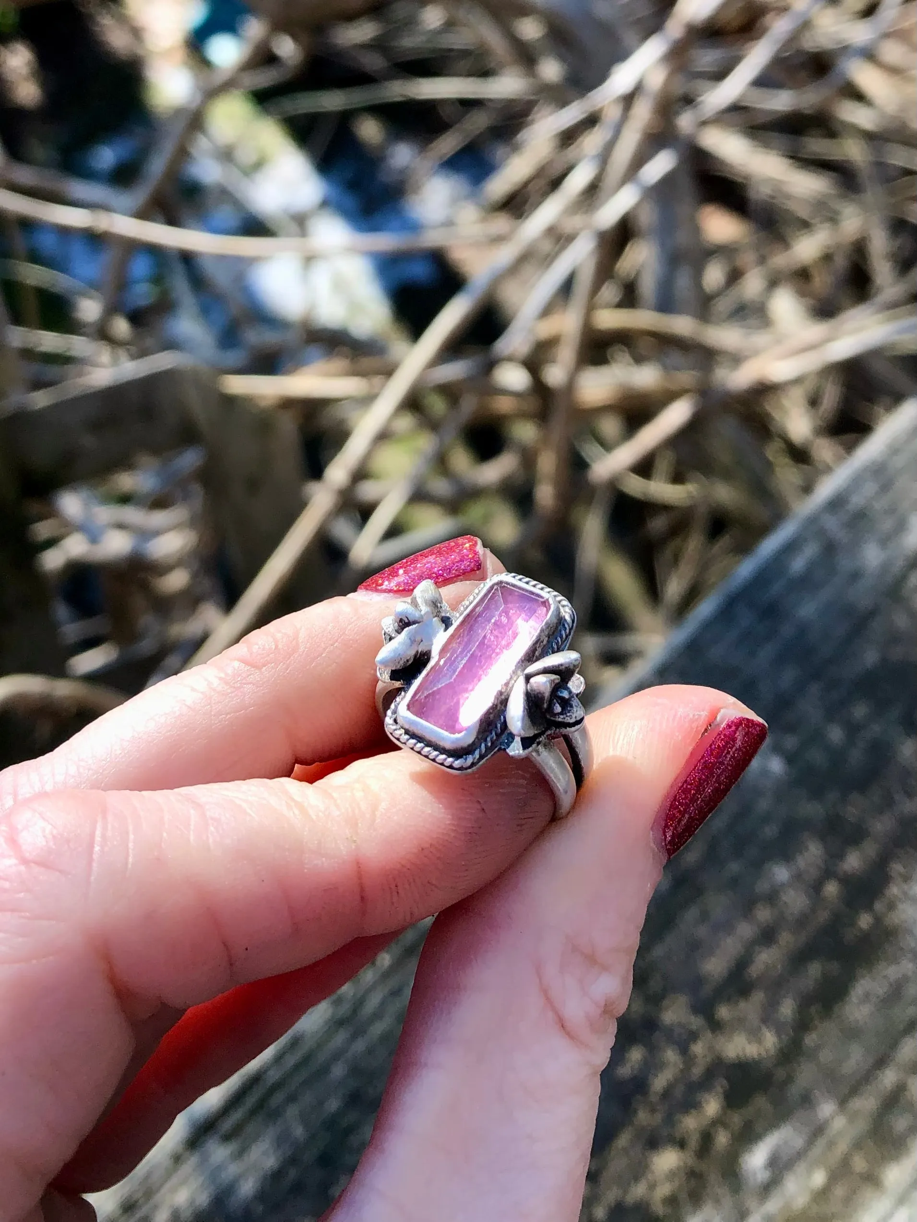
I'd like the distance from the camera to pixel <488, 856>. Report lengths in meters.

around 0.10m

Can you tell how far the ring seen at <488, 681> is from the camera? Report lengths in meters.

around 0.10m

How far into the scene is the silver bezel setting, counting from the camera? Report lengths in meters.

around 0.09m

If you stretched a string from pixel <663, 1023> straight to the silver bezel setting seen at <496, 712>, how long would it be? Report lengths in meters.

around 0.04m

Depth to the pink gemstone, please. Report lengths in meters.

around 0.10m

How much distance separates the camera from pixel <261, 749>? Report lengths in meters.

around 0.11m

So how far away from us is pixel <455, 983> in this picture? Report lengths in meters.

around 0.10m

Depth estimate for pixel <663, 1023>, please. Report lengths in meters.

around 0.11m

